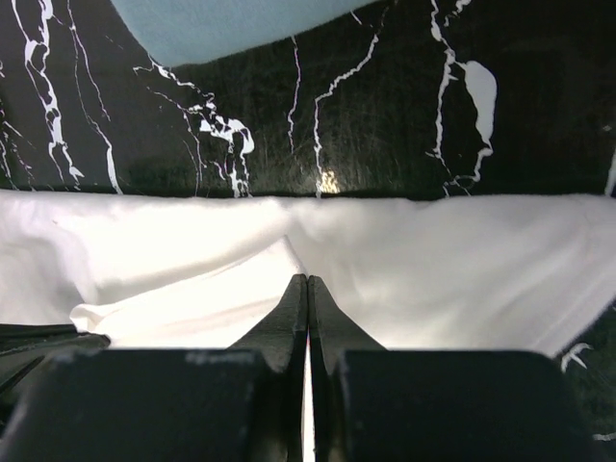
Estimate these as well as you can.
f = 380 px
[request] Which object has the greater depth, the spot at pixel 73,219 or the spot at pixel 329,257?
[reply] the spot at pixel 73,219
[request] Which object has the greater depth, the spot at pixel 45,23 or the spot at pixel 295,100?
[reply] the spot at pixel 45,23
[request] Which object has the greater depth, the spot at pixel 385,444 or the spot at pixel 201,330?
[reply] the spot at pixel 201,330
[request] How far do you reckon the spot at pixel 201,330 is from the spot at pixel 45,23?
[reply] 0.189 metres
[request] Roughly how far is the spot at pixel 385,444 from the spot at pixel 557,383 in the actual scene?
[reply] 0.016 metres
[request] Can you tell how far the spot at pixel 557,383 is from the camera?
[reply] 0.033 metres
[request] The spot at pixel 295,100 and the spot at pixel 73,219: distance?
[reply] 0.169 metres
